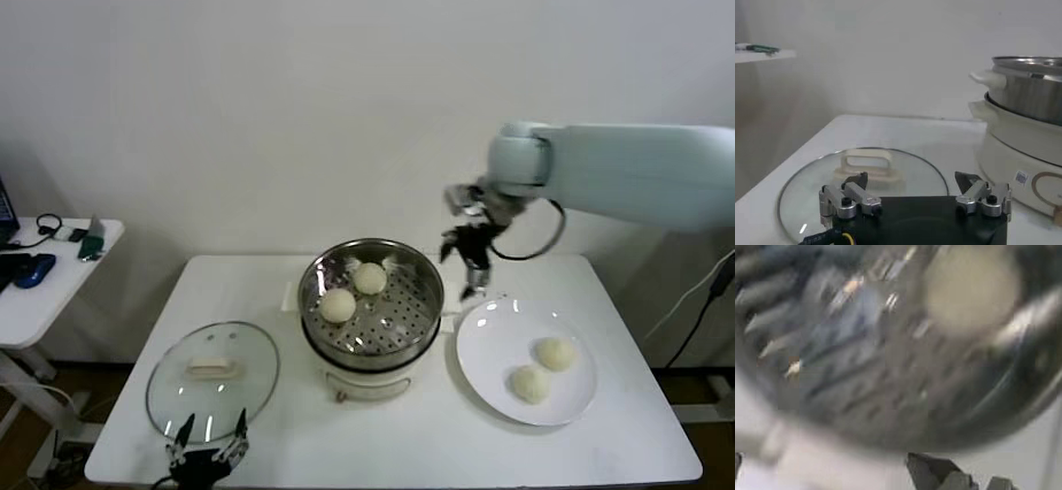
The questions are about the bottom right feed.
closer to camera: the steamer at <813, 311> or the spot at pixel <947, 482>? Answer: The spot at pixel <947, 482>
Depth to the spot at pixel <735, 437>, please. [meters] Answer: Roughly 0.455 meters
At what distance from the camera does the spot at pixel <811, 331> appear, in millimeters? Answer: Roughly 344 millimeters
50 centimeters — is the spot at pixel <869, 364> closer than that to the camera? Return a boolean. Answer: True
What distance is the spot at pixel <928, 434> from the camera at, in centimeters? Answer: Roughly 34.6 centimeters
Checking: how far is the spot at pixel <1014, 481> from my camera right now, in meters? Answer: Roughly 0.568 meters
